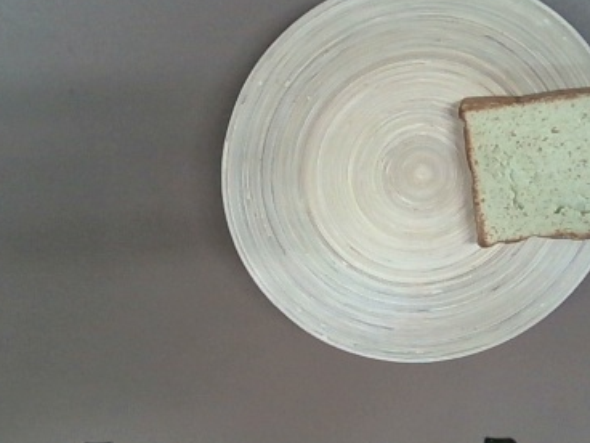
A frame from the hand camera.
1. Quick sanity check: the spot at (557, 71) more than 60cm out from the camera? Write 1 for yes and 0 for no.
0
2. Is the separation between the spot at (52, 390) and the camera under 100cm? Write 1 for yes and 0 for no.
1
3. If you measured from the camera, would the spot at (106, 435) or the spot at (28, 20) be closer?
The spot at (28, 20) is the nearer one.
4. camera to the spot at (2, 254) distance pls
It's roughly 54cm from the lens.
